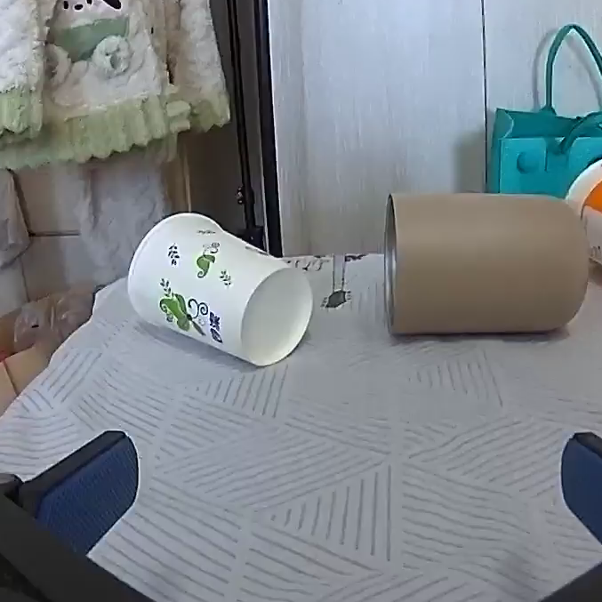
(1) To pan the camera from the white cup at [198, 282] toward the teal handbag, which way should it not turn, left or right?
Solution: left
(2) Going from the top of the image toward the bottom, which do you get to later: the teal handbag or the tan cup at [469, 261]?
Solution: the tan cup
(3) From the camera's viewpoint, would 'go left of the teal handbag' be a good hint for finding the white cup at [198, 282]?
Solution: yes
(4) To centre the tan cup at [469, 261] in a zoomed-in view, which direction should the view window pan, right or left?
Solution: right
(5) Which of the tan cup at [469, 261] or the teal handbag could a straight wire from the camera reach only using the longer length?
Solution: the teal handbag
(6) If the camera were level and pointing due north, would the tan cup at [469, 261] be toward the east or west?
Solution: east
